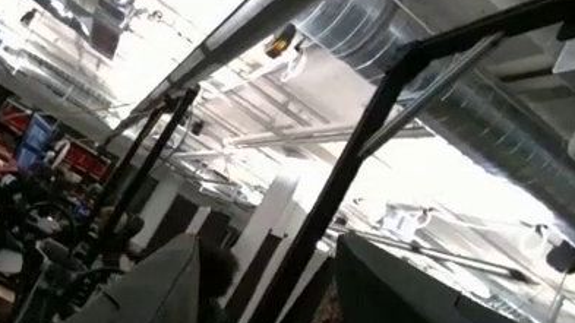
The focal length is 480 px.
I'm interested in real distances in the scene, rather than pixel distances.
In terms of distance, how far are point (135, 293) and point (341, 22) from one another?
102.36 inches

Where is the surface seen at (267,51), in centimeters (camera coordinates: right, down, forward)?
(-16.4, -82.5, 360.5)

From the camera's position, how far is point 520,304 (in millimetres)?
4674

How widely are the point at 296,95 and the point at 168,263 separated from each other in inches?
173.98

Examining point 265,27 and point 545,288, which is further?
point 545,288

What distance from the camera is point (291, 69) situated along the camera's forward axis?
381.8cm

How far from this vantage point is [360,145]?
90.5 centimetres

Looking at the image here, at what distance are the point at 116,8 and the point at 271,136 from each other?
200.8 centimetres

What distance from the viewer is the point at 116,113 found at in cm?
523.7

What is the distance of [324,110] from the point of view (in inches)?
175.35

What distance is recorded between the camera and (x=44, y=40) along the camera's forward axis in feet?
16.05

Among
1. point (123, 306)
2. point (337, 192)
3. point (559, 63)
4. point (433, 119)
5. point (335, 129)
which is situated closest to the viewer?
point (123, 306)

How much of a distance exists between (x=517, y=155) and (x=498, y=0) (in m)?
1.14

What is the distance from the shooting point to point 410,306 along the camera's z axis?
0.07 metres

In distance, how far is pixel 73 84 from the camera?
5.07m

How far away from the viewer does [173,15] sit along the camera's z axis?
4021 mm

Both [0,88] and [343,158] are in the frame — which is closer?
[343,158]

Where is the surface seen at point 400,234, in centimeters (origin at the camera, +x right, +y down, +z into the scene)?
(111.6, 73.9, 492.4)

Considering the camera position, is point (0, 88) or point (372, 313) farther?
point (0, 88)

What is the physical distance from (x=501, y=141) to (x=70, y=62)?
428.9cm

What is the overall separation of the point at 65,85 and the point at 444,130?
13.272 ft

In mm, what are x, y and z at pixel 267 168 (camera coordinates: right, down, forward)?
(-254, 86, 5567)

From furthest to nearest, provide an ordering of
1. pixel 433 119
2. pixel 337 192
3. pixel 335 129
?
pixel 335 129 → pixel 433 119 → pixel 337 192
